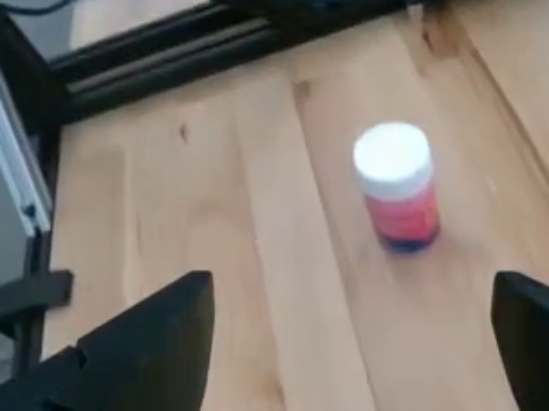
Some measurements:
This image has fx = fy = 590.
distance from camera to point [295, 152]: 16.2 in
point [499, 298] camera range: 4.1 in
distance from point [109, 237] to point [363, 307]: 7.6 in
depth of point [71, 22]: 23.7 in
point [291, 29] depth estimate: 18.4 in
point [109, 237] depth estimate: 16.5 in
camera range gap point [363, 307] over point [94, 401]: 10.6 in
